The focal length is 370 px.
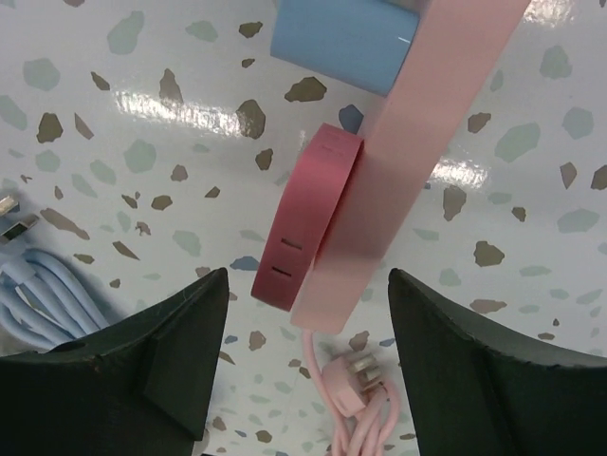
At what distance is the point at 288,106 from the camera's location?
17.8 cm

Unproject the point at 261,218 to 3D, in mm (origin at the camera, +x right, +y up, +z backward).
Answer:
(-28, 9, -212)

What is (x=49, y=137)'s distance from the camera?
0.20 metres

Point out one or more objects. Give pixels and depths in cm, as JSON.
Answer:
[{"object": "light blue plug", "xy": [346, 33], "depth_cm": 11.7}, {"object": "red plug", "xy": [303, 218], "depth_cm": 12.3}, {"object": "pink socket strip", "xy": [417, 142], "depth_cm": 13.4}]

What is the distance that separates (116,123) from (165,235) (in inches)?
2.67

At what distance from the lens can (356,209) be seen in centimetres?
15.0

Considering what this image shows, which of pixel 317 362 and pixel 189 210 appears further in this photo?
pixel 317 362

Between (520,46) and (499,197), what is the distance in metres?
0.07

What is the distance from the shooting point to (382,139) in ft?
0.44

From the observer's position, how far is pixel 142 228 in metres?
0.22

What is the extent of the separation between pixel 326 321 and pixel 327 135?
9.7 centimetres

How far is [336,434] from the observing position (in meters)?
0.28

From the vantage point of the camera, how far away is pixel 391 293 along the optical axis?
0.14m

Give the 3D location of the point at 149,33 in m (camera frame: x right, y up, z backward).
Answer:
(-0.073, 0.091, -0.167)

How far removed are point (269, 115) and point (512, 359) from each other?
0.15 metres

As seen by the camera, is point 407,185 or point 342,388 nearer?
point 407,185

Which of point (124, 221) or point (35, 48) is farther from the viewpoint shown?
point (124, 221)

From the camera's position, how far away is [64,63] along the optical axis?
0.18 m
